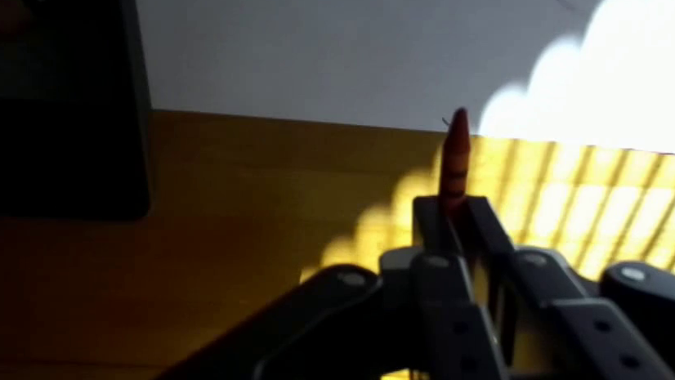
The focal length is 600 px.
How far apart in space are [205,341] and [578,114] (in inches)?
9.22

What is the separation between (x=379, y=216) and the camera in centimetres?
27.9

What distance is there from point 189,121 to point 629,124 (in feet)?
0.586

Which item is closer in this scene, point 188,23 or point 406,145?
point 188,23

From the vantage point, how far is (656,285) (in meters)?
0.115

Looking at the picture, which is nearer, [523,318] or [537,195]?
[523,318]

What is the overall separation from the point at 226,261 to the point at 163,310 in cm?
5.6

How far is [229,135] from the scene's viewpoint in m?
0.251

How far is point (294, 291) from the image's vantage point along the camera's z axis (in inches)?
4.63

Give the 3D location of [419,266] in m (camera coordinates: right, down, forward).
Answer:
(0.017, 0.016, 0.127)

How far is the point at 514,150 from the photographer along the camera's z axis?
250 millimetres

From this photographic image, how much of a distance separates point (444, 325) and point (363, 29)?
0.142 m

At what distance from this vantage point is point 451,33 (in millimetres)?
215

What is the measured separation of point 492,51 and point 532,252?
110mm

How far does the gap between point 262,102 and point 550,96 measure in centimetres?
11.3

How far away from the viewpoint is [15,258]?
306 millimetres

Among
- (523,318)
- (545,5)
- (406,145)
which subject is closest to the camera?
(523,318)

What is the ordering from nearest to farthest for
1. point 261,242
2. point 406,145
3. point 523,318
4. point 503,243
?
point 523,318
point 503,243
point 406,145
point 261,242

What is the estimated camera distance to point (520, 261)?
0.418ft

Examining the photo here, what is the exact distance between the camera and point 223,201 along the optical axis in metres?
0.276

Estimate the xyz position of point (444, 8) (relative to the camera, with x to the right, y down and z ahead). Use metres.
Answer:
(0.038, -0.064, 0.209)

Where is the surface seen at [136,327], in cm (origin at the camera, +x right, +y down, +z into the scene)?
(-11.2, 7.6, 34.1)

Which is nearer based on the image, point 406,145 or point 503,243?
point 503,243
